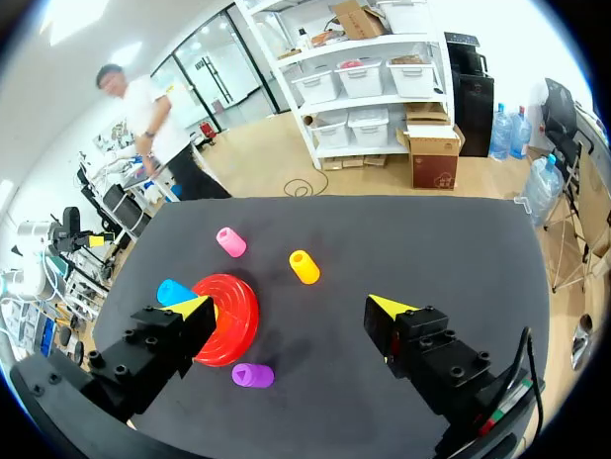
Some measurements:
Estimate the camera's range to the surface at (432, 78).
About 85.4 centimeters

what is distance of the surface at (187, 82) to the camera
About 288.5 centimeters

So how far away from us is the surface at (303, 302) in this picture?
About 30.5 centimeters

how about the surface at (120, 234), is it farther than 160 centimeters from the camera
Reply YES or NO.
YES

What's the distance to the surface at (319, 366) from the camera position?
About 23.5 centimeters

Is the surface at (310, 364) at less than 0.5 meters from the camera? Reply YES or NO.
YES

